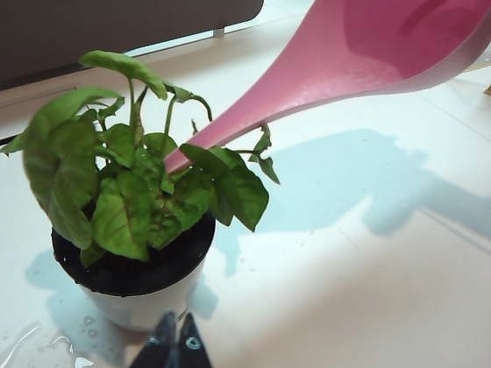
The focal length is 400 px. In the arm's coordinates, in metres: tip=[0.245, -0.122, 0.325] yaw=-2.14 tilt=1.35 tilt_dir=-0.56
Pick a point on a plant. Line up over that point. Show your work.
Plant: pixel (131, 211)
Going straight down, the gripper lands: below the image
Offset right in the image: about -0.044 m
Offset up in the image: about 0.113 m
Image right, in the arm's axes = (cos(yaw), sin(yaw)) = (cos(-2.14), sin(-2.14)) = (-0.539, -0.842)
Image up, in the arm's axes = (-sin(yaw), cos(yaw)) = (0.842, -0.539)
Move = offset right * image right + offset up * image up = -0.044 * (-0.539, -0.842) + 0.113 * (0.842, -0.539) = (0.119, -0.024) m
New position = tip + move = (0.245, -0.122) + (0.119, -0.024) = (0.364, -0.146) m
Distance to move = sqrt(0.119^2 + (-0.024)^2) = 0.121 m
Lined up before the move (within 0.02 m)? 0.121 >= 0.02, so no
